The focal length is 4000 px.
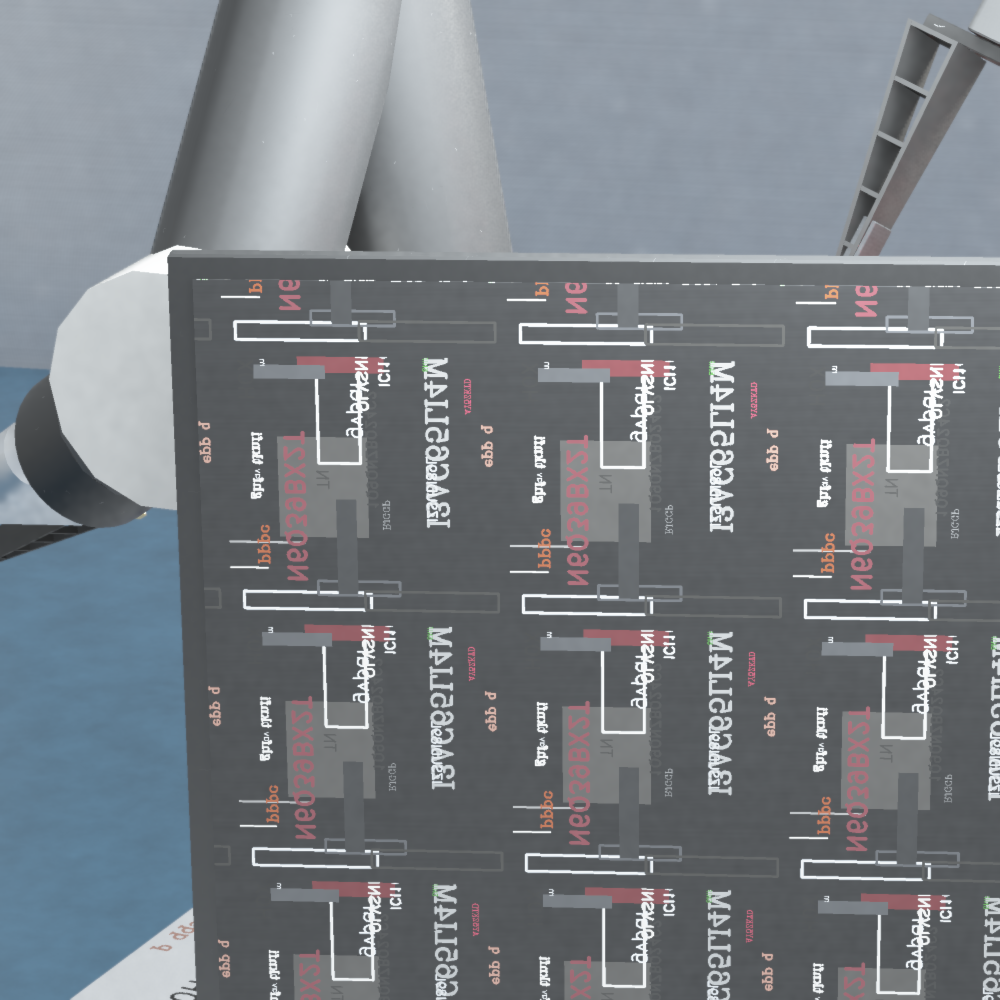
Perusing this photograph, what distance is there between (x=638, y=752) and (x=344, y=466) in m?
0.153

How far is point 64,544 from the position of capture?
4704 mm

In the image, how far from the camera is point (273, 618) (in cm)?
147.9

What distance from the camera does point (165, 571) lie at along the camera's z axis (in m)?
4.609

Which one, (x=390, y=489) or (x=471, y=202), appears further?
(x=471, y=202)

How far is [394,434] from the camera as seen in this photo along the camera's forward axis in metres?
1.452

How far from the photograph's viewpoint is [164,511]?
4815 millimetres

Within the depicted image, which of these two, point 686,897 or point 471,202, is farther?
point 471,202

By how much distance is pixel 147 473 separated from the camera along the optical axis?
1535mm

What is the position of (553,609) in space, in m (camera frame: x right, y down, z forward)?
(0.020, 0.040, 1.469)

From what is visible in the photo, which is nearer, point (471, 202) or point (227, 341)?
point (227, 341)

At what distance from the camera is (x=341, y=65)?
1552 millimetres

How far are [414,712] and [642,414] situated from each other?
145 mm

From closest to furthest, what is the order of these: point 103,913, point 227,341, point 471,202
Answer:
point 227,341 → point 471,202 → point 103,913

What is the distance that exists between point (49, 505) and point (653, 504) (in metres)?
0.299

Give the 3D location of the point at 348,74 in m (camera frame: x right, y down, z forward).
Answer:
(-0.059, -0.165, 1.553)

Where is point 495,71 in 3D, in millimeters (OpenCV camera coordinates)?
(-6, -547, 5111)

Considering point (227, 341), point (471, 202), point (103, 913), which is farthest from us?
point (103, 913)

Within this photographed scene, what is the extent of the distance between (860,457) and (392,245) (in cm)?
25.0

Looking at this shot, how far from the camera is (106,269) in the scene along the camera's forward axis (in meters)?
5.324

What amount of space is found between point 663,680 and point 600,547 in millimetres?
56

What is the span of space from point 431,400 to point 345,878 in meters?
0.192

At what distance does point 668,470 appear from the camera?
144.8 cm
